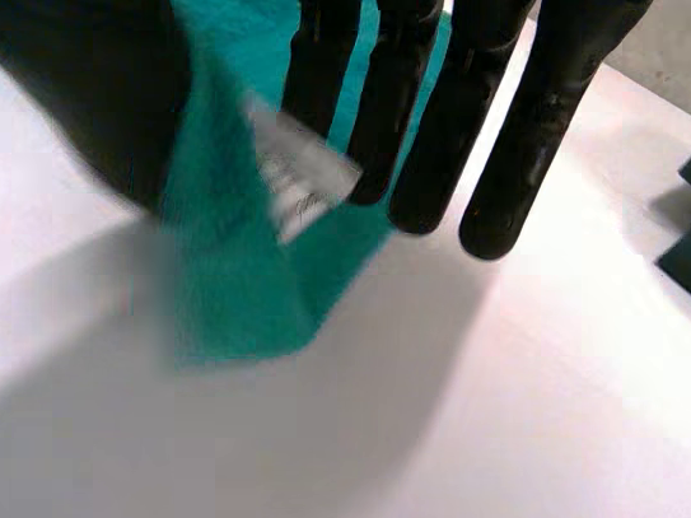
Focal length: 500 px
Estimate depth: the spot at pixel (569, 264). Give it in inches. ~8.0 inches
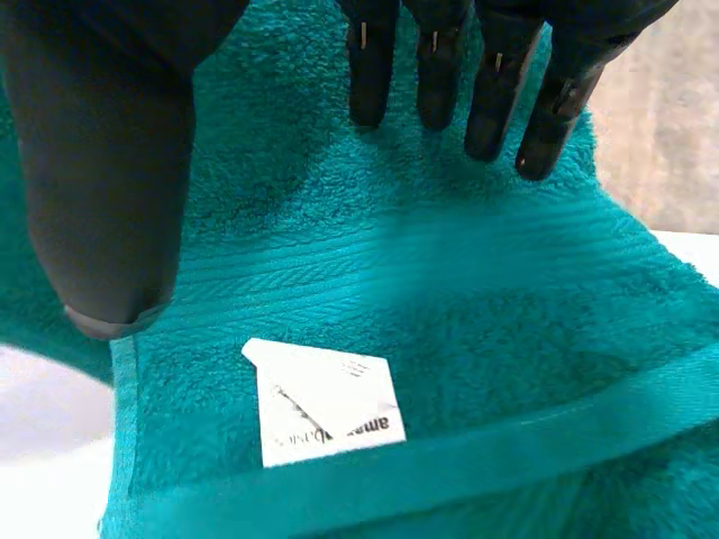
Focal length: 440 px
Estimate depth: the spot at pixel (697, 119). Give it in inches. ~19.7 inches
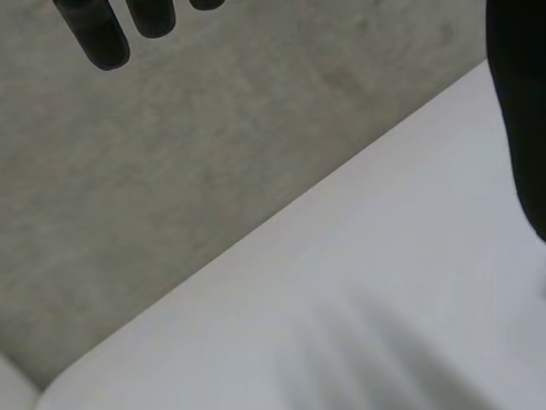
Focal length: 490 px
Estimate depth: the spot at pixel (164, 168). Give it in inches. ~26.6 inches
